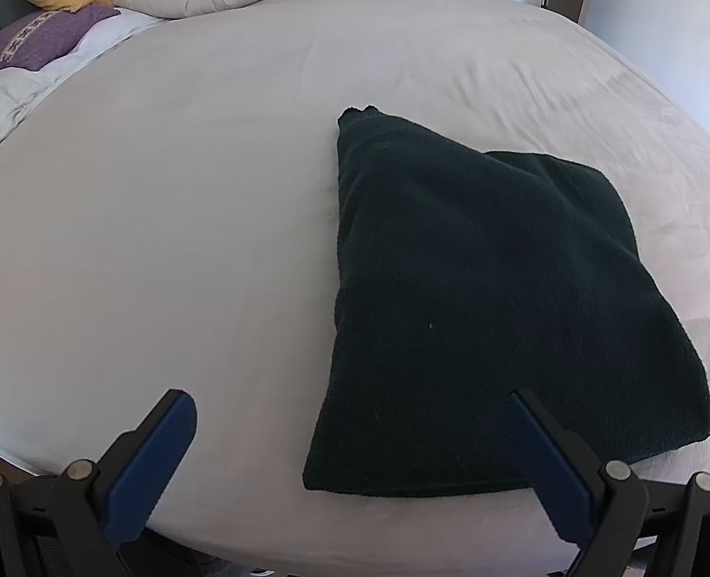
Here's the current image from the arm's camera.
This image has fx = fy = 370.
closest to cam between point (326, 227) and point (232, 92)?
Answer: point (326, 227)
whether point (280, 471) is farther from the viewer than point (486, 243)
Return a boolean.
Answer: false
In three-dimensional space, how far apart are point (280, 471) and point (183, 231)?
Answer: 186 mm
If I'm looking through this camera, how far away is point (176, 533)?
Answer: 140 mm
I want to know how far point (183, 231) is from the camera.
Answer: 253 mm
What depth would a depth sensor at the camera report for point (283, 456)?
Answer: 168 mm
